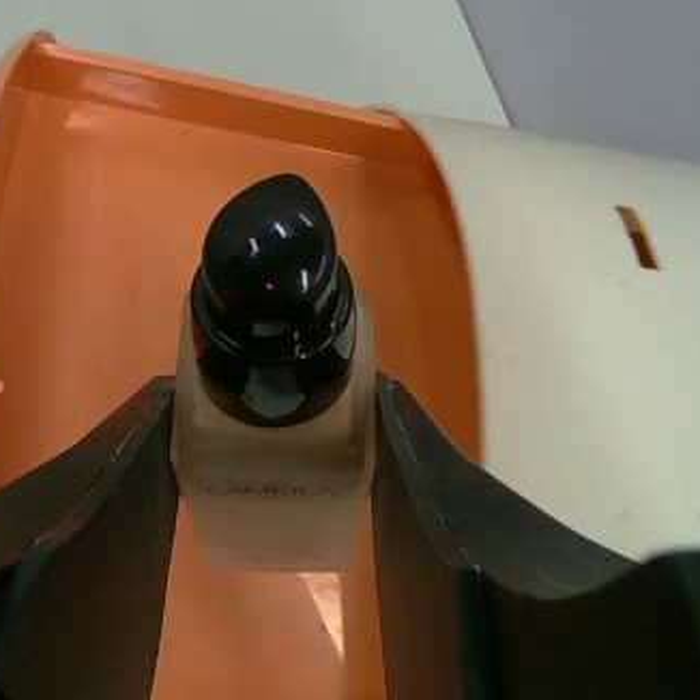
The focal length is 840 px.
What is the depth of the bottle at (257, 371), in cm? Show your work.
Real size ≈ 3.0 cm
Endpoints: (176, 370), (373, 374)
Size in the image = √((373 − 176)² + (374 − 370)²) = 197 px
Distance from the camera = focal length × real size ÷ size in the image = 840 × 3.0 ÷ 197 = 12.8 cm
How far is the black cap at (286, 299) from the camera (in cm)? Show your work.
Real size ≈ 2.2 cm
Endpoints: (192, 299), (353, 299)
Size in the image = 353 − 192 = 161 px
Distance from the camera = focal length × real size ÷ size in the image = 840 × 2.2 ÷ 161 = 11.5 cm
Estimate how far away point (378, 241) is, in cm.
27.0
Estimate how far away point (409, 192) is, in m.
0.275
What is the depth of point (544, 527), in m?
0.083
